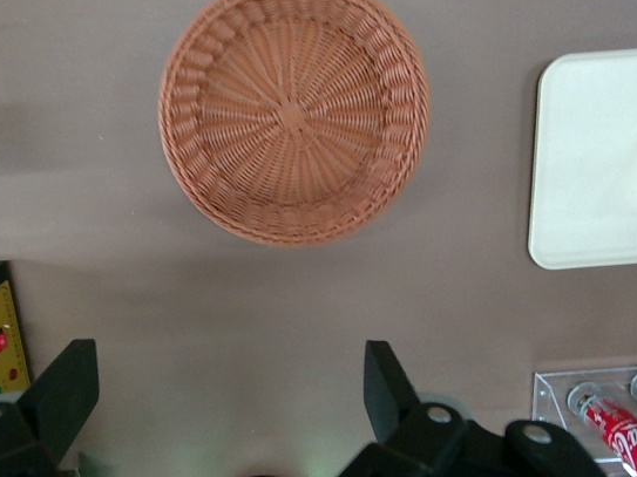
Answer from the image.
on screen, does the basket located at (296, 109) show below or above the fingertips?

The basket located at (296, 109) appears above the fingertips in the photo.

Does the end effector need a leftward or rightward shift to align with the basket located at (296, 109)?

Right, that's it.

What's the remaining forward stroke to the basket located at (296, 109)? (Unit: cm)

It's 38.9 centimetres.

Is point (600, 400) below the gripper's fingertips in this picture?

Yes.

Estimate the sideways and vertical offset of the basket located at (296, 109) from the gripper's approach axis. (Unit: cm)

It's 4.7 centimetres right and 9.7 centimetres up in the gripper's frame.

